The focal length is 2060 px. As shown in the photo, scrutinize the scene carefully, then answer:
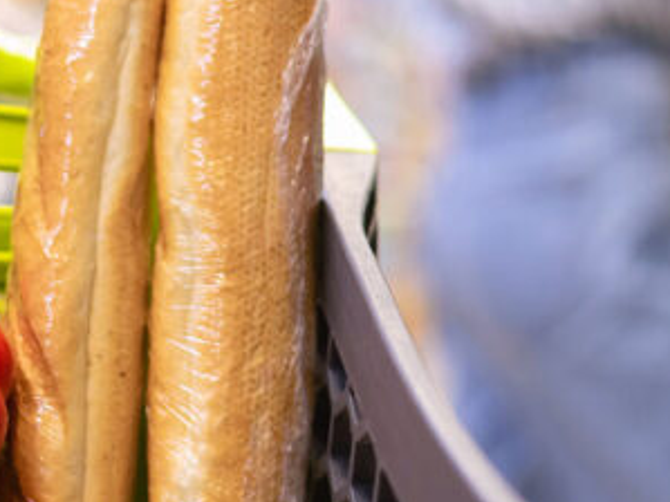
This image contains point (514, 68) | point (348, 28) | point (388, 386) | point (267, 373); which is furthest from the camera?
point (348, 28)

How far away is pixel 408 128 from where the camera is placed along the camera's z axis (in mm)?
6619

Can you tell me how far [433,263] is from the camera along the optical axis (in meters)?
2.28

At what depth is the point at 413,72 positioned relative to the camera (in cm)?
666

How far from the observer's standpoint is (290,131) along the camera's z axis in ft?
3.61

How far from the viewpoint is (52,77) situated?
1117 mm

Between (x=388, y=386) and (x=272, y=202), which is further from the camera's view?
(x=272, y=202)

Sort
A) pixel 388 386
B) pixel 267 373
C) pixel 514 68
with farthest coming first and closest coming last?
pixel 514 68, pixel 267 373, pixel 388 386

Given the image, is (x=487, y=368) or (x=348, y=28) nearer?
(x=487, y=368)

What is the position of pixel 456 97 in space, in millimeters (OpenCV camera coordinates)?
(133, -170, 2299)

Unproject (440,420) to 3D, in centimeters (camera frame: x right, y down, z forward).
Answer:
(4, 7, 82)

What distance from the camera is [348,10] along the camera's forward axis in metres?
6.70

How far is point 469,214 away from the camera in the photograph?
7.15 ft

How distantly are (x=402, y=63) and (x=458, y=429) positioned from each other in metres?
6.07

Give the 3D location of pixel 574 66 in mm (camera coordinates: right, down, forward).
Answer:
(239, -185, 2098)

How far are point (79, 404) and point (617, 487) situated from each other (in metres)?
1.12

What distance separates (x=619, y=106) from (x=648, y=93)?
0.12 ft

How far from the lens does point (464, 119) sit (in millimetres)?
2241

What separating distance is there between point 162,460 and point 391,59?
596 centimetres

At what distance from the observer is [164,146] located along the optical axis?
3.62 feet

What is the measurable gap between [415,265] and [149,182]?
4.95m

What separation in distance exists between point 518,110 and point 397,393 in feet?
4.23

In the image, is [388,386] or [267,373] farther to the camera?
[267,373]
